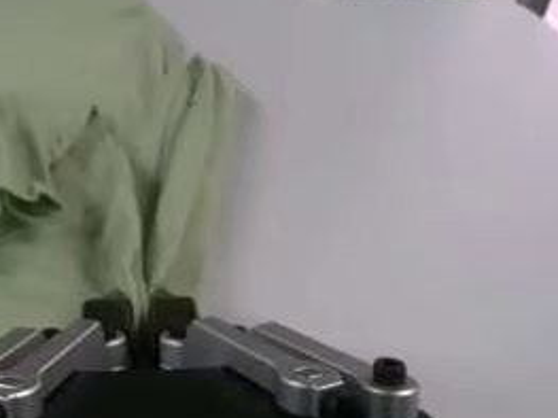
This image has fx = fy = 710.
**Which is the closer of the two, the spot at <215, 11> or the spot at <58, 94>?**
spot at <58, 94>

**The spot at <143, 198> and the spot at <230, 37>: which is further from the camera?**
spot at <230, 37>

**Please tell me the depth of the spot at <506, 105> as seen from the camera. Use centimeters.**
41.3

